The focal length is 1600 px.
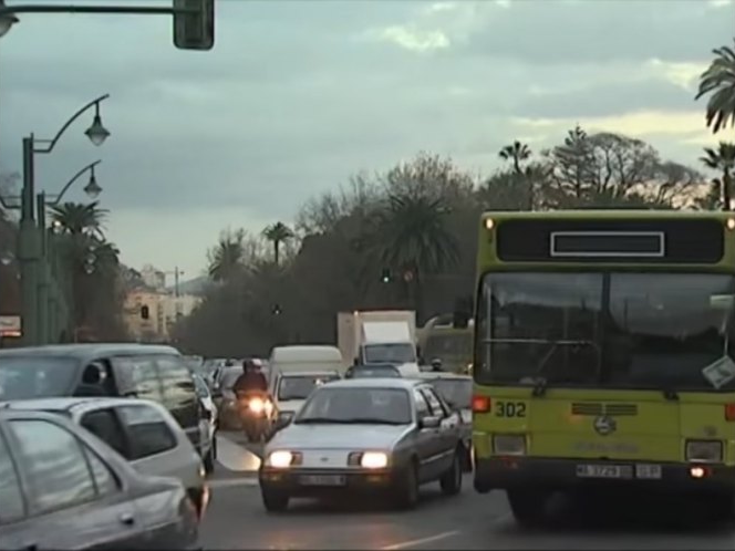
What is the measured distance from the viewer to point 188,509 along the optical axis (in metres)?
9.01

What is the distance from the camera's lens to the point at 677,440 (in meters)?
14.7

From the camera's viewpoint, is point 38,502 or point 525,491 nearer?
point 38,502

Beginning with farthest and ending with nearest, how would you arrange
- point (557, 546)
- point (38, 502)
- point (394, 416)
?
1. point (394, 416)
2. point (557, 546)
3. point (38, 502)

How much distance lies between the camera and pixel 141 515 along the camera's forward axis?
8343 millimetres

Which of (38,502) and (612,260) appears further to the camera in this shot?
(612,260)

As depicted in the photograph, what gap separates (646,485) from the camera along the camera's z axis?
48.9 ft

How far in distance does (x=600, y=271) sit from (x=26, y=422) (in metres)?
7.87

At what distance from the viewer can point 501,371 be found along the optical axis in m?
15.2

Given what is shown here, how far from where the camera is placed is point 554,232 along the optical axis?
15361 millimetres

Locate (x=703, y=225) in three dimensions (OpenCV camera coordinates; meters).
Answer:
(3.13, -0.47, 14.96)

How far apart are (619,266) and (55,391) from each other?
569 centimetres

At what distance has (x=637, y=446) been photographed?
48.9ft

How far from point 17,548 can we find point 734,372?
8.93m

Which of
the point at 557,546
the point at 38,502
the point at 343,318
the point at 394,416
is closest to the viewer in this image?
the point at 38,502

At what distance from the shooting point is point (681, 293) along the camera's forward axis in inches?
586

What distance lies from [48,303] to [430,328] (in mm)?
15441

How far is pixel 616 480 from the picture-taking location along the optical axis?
49.1ft

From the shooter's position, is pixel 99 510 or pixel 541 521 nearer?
pixel 99 510

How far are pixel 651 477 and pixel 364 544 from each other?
2.75 m

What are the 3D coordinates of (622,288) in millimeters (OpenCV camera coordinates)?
(2392, 119, 15049)

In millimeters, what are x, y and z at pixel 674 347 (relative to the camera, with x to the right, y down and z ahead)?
(2832, 669, 14799)

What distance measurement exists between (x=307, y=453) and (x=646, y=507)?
377cm
